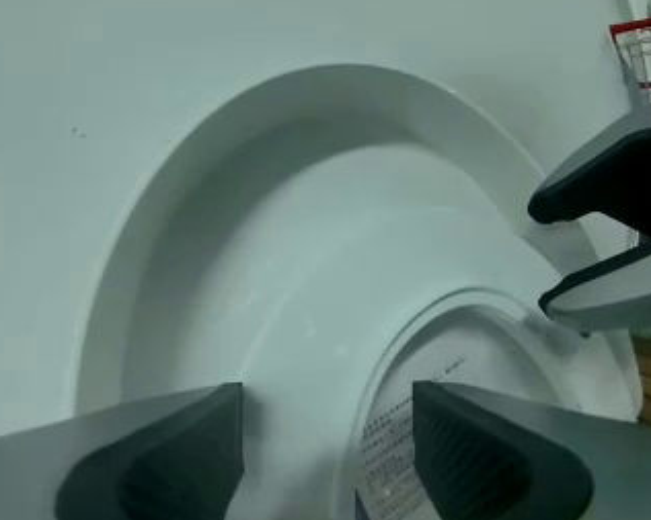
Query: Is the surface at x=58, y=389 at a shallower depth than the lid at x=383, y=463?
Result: Yep.
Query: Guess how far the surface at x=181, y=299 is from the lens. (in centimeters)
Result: 13.0
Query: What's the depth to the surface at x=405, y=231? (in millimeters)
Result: 184
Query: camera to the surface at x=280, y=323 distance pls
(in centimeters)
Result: 14.9
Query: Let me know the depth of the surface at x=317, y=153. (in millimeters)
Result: 162
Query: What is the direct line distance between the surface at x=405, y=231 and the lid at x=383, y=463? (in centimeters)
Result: 14.7
